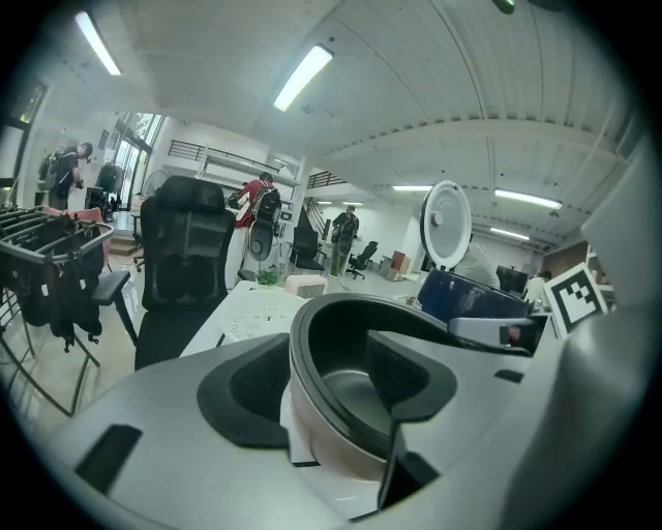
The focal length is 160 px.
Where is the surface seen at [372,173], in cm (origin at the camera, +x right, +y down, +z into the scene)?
(118.6, -232.3, 380.6)

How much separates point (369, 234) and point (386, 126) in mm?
4051

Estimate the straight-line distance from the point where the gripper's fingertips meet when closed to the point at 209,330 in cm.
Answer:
29.2

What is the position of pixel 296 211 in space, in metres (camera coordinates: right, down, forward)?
(-0.759, -1.121, 3.519)

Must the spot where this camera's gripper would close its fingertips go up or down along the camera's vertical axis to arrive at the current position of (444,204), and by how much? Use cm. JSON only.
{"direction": "up", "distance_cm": 22.0}

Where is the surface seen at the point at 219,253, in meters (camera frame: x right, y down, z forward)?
(-0.622, -0.037, 0.786)

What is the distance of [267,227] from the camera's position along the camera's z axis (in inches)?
68.26

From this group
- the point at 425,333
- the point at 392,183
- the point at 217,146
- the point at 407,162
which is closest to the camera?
the point at 425,333

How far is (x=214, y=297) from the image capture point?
779mm

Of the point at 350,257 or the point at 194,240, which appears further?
the point at 350,257

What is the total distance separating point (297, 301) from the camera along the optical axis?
38.6cm

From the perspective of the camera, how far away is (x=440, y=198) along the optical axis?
1.257ft

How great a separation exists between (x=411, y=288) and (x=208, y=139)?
922.4cm

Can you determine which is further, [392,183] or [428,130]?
[392,183]

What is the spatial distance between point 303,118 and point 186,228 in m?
2.767

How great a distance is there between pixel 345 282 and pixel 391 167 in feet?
9.543

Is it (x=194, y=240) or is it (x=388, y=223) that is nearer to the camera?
(x=194, y=240)

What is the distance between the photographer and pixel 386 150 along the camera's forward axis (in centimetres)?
260.7

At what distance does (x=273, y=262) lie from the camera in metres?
2.578

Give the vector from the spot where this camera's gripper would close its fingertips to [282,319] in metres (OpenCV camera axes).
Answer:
(-0.118, 0.090, 0.242)

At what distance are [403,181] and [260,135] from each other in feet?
11.971

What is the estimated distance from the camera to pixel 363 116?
1847 mm

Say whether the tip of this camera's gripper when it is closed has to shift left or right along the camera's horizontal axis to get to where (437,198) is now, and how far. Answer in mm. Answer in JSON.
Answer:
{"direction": "right", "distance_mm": 302}

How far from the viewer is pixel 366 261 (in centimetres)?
412.6

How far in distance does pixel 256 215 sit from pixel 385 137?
8.034 ft

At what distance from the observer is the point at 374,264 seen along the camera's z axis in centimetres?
573.0

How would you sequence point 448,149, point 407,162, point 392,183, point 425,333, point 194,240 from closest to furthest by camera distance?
point 425,333
point 194,240
point 448,149
point 407,162
point 392,183
